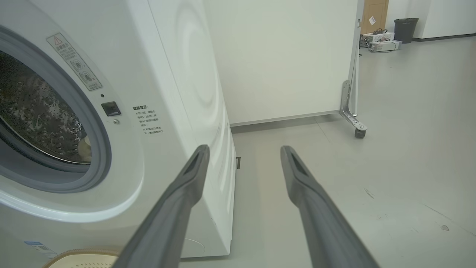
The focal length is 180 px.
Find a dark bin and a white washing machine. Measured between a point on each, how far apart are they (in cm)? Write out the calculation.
Dark bin: at (405, 24), depth ≈ 225.1 cm
White washing machine: at (113, 109), depth ≈ 27.2 cm
Gap in the image plane ≈ 282.7 cm
Depth gap = 225.1 - 27.2 = 197.9 cm
Straight-line distance = sqrt(gap in the image plane^2 + depth gap^2) = sqrt(282.7^2 + 197.9^2) = 345.1 cm
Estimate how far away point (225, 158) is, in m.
0.61
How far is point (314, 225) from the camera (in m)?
0.07
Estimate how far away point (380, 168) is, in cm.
68.8
